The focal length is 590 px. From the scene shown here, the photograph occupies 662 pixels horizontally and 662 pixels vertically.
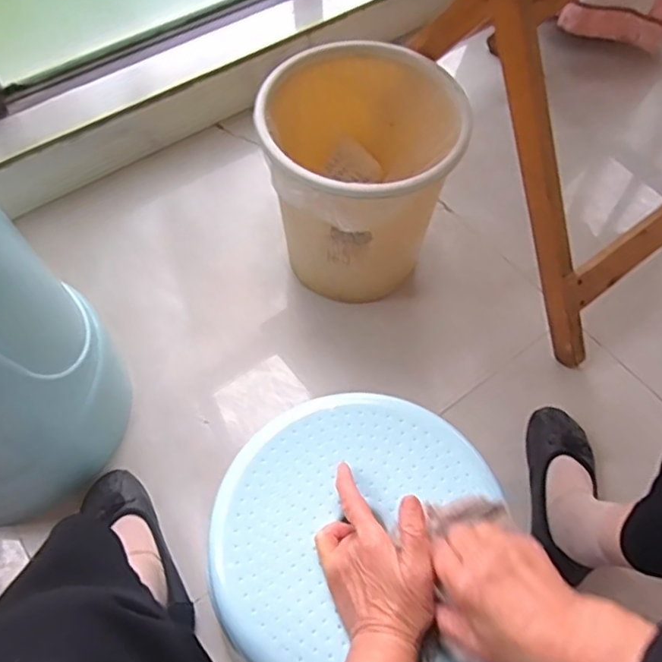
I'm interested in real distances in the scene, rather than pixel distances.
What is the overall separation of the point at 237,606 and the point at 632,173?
1618 mm

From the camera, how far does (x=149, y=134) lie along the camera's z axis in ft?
3.132

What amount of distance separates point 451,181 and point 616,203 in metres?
0.965

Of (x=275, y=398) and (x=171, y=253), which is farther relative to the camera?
(x=171, y=253)

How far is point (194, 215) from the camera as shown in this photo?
3.122 feet

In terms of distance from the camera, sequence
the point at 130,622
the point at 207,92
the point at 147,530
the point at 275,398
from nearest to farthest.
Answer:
1. the point at 130,622
2. the point at 147,530
3. the point at 275,398
4. the point at 207,92

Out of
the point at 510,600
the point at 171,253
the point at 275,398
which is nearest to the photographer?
the point at 510,600

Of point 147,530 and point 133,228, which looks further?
point 133,228

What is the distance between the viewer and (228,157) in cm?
101.2

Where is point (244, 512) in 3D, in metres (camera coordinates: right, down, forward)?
(-0.071, 0.150, 0.490)

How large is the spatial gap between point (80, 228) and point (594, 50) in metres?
0.950

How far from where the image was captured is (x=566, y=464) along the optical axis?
2.367 ft

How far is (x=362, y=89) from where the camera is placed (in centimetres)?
82.5

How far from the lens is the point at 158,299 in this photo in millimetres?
851

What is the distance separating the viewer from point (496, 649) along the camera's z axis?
37.7 cm

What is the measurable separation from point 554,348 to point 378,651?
561 millimetres

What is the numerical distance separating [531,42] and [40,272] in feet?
1.866

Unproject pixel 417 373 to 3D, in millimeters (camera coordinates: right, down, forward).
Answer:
(123, 61, 850)

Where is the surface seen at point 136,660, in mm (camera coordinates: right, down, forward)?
(-104, 176, 317)

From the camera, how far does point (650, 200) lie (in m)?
1.610

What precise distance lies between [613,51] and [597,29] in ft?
0.165

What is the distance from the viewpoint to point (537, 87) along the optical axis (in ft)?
2.080

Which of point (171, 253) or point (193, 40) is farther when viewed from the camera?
point (193, 40)
